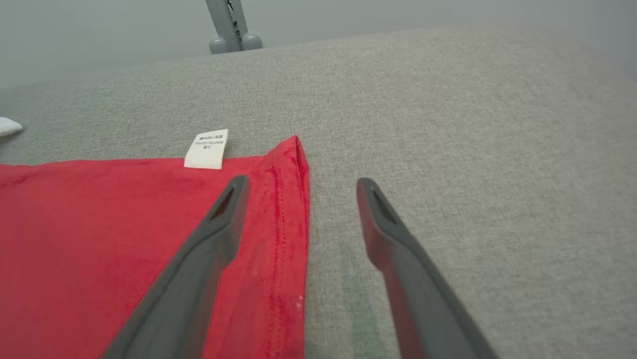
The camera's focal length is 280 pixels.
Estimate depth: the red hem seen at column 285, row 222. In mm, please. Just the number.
158
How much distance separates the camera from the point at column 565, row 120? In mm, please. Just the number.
201
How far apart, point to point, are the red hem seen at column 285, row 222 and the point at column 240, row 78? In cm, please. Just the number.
16.6
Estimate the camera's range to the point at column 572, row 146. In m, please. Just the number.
0.187
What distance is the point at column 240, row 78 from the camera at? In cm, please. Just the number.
25.6
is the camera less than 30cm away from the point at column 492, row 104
yes
